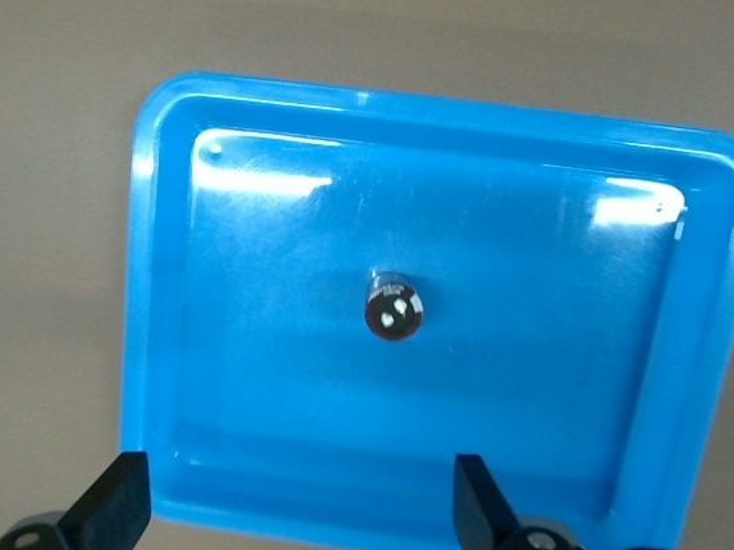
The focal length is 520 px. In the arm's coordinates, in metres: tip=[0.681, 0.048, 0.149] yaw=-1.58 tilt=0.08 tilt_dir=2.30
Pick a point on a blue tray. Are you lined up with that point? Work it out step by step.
Blue tray: pixel (574, 248)
Where the gripper would land: (332, 352)
Gap right in the image ≈ 0.142 m
Gap up in the image ≈ 0.062 m
Image right, in the arm's axes = (cos(yaw), sin(yaw)) = (cos(-1.58), sin(-1.58)) = (-0.009, -1.000)
Image up, in the arm's axes = (-sin(yaw), cos(yaw)) = (1.000, -0.009)
Move = gap right × image right + gap up × image up = 0.142 × (-0.009, -1.000) + 0.062 × (1.000, -0.009) = (0.061, -0.143) m
Target = tip + move = (0.681, 0.048) + (0.061, -0.143) = (0.742, -0.095) m
Length of the move = √(0.061² + (-0.143)²) = 0.155 m
Lined up (within 0.02 m)? 0.155 ≥ 0.02, so no
